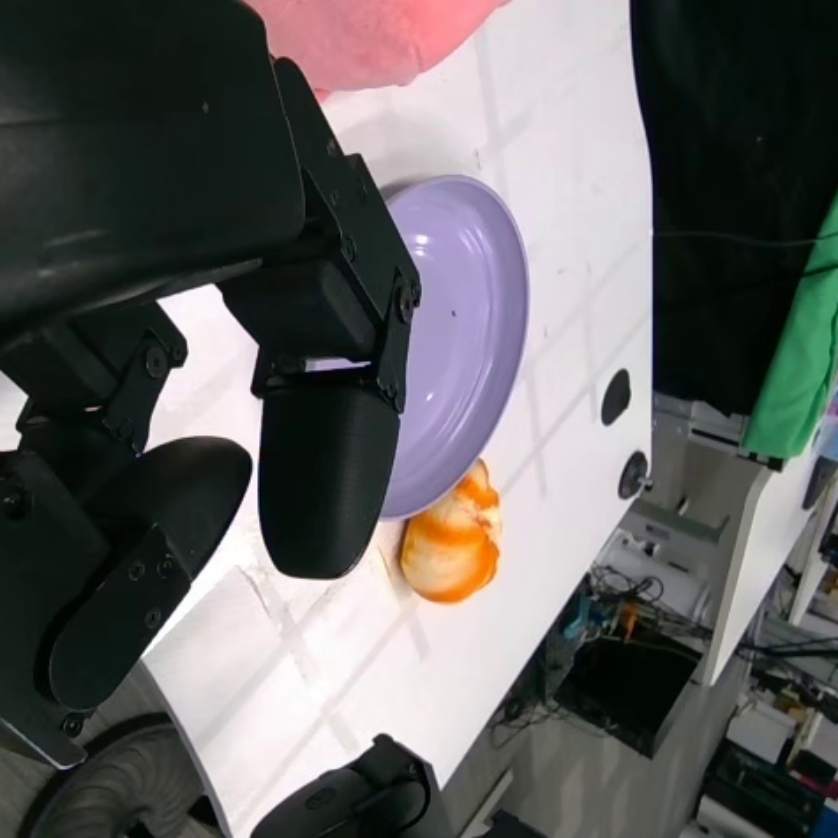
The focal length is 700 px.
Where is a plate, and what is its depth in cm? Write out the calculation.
Pixel: (461, 237)
Edges: (453, 484), (460, 177)
Span in the image = sqrt((460 - 453)**2 + (484 - 177)**2) = 307 px
True span ~ 18.9 cm
Depth = focal length * true span / span in the image = 700 * 18.9 / 307 = 43.1 cm
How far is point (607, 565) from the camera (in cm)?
255.7
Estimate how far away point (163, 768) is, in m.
1.383
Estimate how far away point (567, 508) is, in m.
0.678
